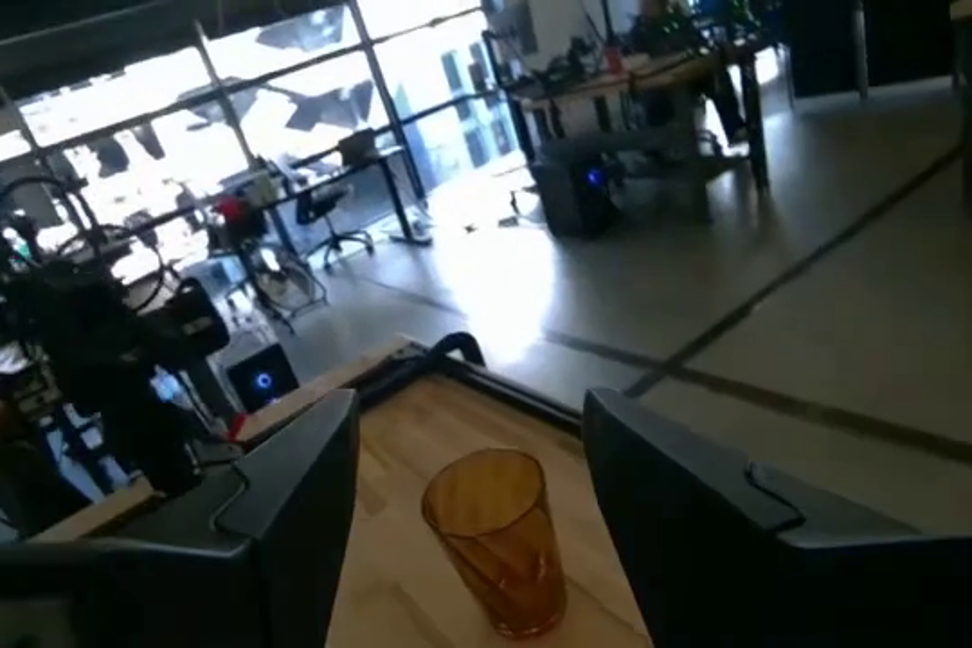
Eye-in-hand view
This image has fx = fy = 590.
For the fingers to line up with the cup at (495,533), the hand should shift 3 cm right.
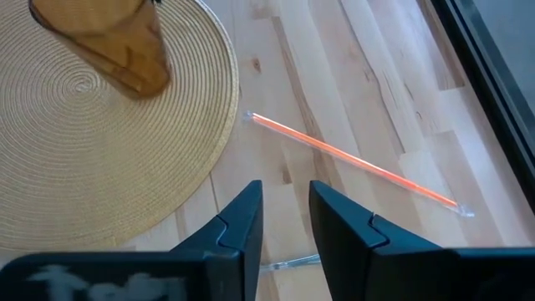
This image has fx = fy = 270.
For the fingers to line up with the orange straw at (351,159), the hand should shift 9 cm right.
